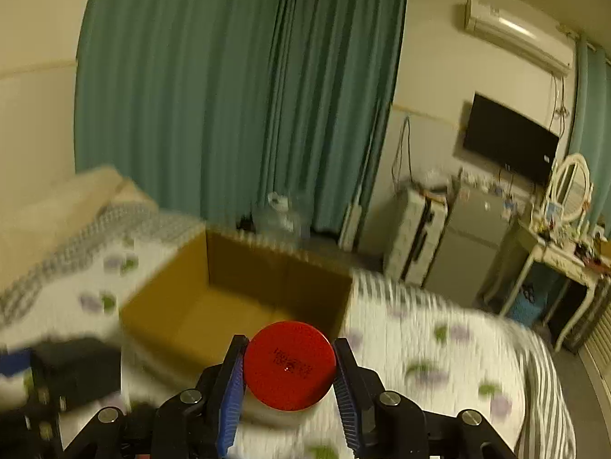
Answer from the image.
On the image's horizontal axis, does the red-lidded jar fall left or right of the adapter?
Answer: right
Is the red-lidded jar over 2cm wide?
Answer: Yes.
